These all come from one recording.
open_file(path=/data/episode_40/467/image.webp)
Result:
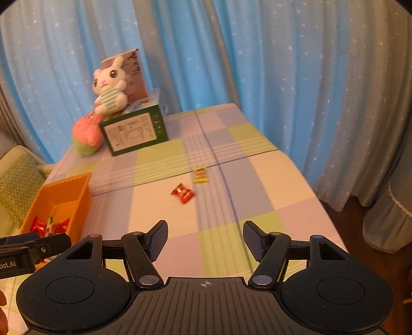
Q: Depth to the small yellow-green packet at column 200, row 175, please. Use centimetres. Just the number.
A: 44.5
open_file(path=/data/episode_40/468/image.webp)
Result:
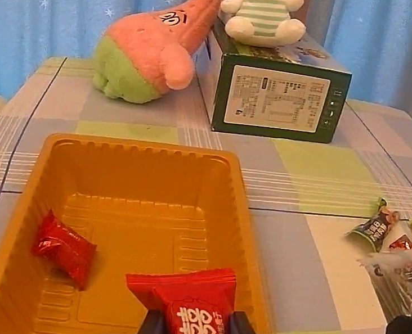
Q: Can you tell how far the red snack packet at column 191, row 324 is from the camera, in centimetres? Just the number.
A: 13.7
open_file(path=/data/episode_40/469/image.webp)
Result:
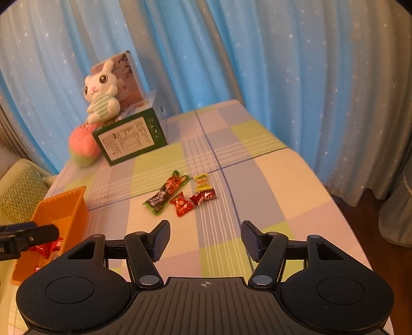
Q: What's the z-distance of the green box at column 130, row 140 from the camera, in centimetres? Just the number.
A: 52.8
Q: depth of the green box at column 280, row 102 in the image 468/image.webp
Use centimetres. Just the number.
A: 62.9
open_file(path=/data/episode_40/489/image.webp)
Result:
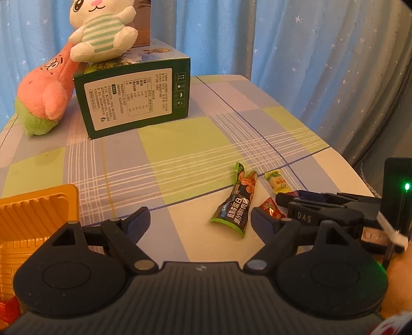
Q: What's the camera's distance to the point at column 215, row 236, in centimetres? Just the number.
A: 22.5
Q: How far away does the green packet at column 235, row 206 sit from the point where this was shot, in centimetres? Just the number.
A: 24.0
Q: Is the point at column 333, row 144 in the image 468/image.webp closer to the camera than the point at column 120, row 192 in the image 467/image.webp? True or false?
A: false
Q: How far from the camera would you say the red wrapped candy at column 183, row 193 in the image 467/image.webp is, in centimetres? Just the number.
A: 40.4
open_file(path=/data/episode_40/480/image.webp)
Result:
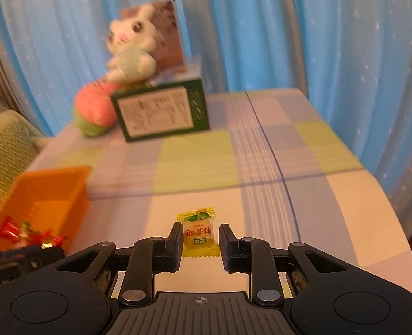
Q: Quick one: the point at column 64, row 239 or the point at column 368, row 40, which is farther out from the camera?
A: point at column 368, row 40
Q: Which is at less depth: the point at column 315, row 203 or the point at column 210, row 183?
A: point at column 315, row 203
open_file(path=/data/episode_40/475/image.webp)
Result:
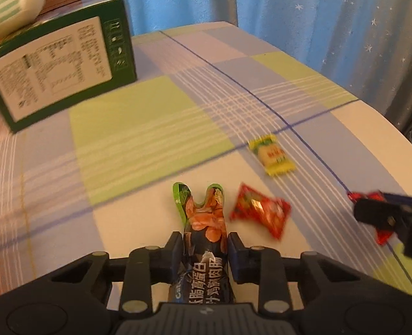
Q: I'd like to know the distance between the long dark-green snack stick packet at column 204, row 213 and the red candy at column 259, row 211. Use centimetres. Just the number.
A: 4.7
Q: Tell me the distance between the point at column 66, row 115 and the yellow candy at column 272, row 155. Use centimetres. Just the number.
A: 26.2
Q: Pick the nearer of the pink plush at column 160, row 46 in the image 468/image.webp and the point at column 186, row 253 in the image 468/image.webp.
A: point at column 186, row 253 in the image 468/image.webp
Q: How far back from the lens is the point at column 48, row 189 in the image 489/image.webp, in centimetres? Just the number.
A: 16.7
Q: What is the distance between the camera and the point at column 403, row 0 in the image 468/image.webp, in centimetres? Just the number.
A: 82.3
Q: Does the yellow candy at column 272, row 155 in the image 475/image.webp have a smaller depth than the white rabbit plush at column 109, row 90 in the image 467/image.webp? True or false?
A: true
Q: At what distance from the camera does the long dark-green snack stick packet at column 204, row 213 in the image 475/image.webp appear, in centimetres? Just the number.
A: 15.8
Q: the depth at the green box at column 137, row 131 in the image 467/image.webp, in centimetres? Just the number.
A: 56.3
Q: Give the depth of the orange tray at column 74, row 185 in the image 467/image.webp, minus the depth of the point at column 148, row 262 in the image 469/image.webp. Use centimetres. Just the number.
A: 36.9
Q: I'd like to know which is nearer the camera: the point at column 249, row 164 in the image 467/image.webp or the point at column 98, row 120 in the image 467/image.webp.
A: point at column 249, row 164 in the image 467/image.webp
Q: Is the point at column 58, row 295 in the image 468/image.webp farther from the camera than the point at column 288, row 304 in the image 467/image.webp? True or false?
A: true
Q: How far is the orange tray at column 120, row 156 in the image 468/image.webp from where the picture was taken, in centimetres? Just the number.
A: 46.1
